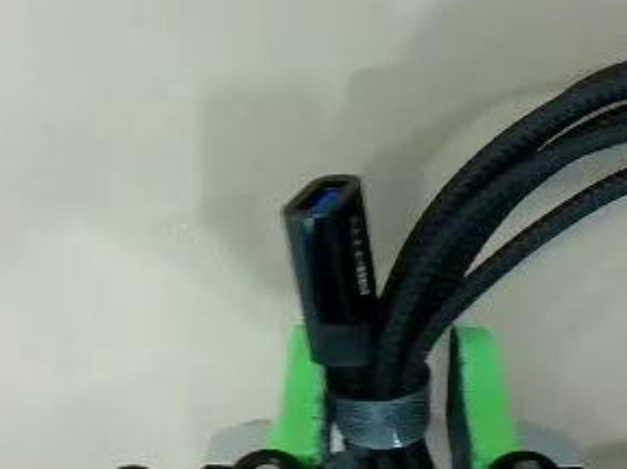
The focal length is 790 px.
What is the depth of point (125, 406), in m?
0.18
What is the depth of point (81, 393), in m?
0.18
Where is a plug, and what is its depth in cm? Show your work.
Position in the image: (328, 245)
Edges: (299, 290), (374, 279)
Span in pixels = √((374 − 299)² + (290 − 279)²) = 76 px
True span ≈ 1.2 cm
Distance from the camera = focal length × true span / span in pixels = 790 × 1.2 / 76 = 12.5 cm
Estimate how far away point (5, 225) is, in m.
0.16
